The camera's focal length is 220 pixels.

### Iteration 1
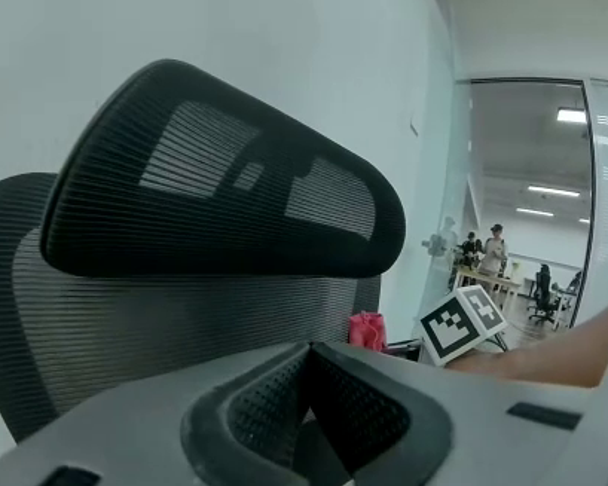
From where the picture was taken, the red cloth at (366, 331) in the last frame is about 32.7 centimetres away.

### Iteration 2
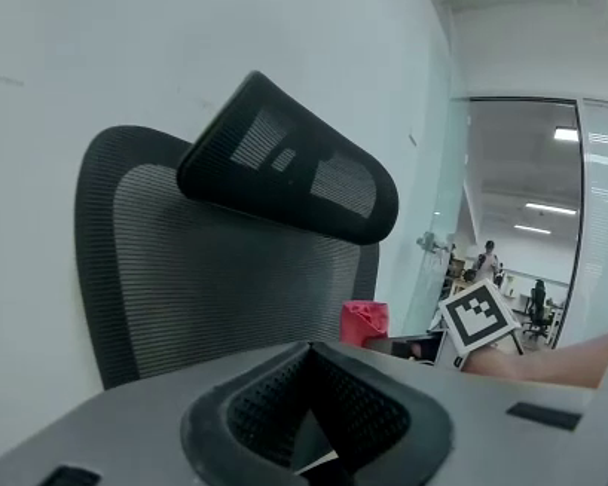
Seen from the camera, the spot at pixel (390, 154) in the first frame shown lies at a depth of 62.9 centimetres.
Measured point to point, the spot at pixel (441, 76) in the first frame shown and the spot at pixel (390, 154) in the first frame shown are 78.2 centimetres apart.
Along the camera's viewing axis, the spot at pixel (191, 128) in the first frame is 13.4 centimetres out.
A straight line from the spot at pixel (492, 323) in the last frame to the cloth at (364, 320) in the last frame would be 15.8 centimetres long.
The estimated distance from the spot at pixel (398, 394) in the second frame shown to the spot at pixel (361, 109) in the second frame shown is 68.0 centimetres.
